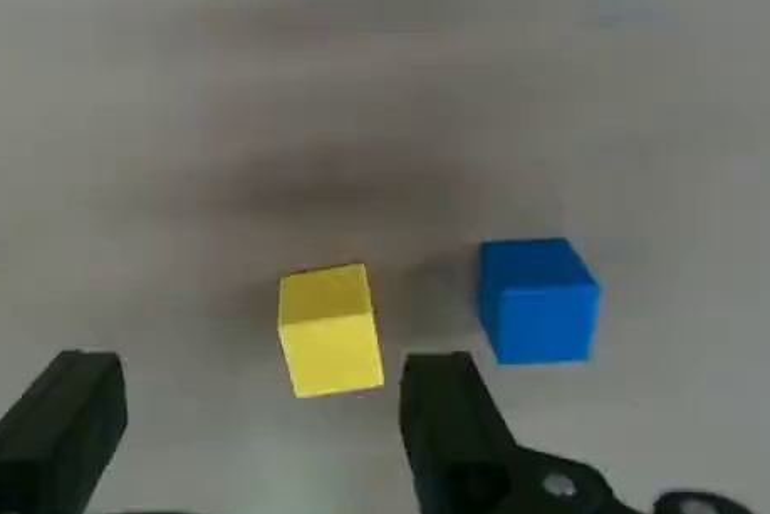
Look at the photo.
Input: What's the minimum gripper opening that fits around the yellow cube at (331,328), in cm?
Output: Just about 5.1 cm.
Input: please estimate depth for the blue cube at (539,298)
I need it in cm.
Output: About 32.4 cm from the camera.
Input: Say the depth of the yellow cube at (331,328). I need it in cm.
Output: Depth: 33.0 cm.
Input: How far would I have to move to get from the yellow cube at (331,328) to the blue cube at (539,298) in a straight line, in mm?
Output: ~105 mm
